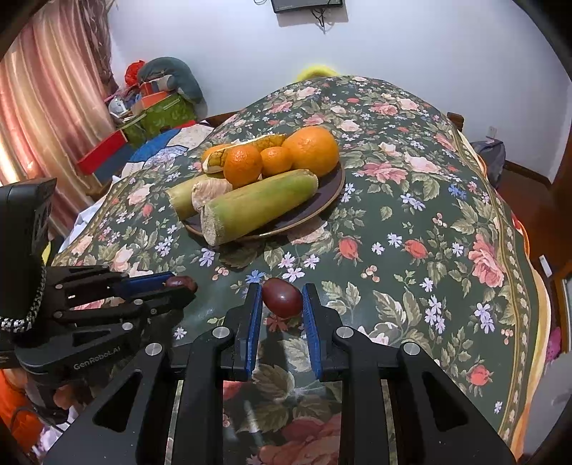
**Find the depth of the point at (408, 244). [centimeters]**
16.6

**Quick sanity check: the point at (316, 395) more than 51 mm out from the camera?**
Yep

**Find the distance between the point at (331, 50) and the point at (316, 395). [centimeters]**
148.5

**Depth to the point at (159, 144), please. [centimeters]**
87.8

